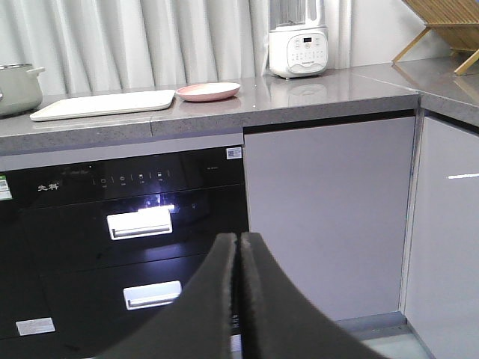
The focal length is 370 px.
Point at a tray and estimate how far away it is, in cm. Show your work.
Location: (87, 106)
Edges: (37, 111), (172, 98)
Size in pixels = √((172 - 37)² + (111 - 98)²) = 136 px
True size ≈ 38.5 cm
Distance from the camera = focal length × true size / size in pixels = 370 × 38.5 / 136 = 104.7 cm
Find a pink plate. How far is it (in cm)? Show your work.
Location: (225, 89)
Edges: (177, 94), (238, 90)
Size in pixels = √((238 - 177)² + (94 - 90)²) = 61 px
True size ≈ 18.4 cm
Distance from the camera = focal length × true size / size in pixels = 370 × 18.4 / 61 = 111.6 cm
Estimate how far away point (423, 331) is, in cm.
110.6
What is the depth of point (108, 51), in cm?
143.8
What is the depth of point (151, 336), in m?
0.063
